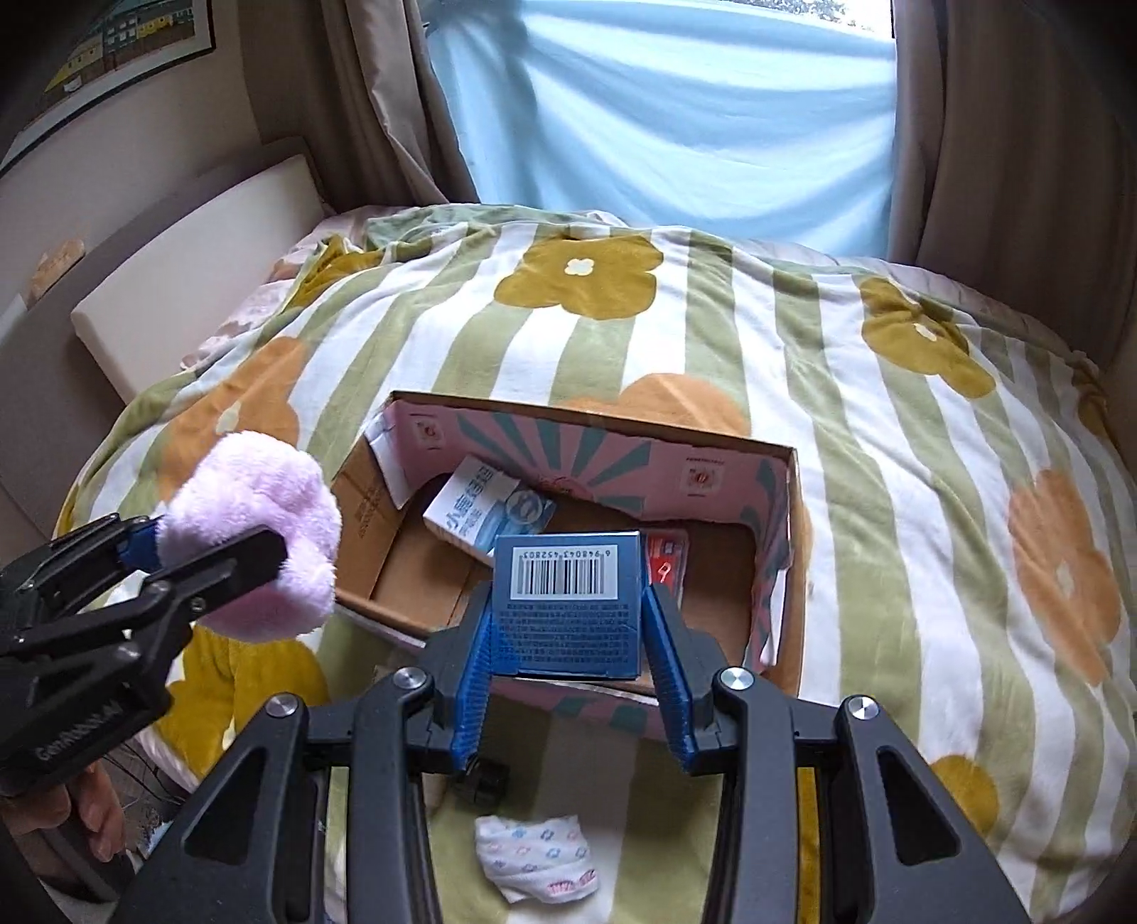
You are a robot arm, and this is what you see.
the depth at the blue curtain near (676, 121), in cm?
Its depth is about 70.8 cm.
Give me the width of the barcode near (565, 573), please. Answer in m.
It measures about 0.013 m.
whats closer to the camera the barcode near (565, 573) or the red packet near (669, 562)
The nearer one is the barcode.
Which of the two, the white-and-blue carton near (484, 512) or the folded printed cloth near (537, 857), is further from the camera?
The white-and-blue carton is the farther one.
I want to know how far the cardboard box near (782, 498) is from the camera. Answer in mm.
The depth is 263 mm.
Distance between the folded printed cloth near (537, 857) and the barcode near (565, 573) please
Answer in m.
Close to 0.218 m.
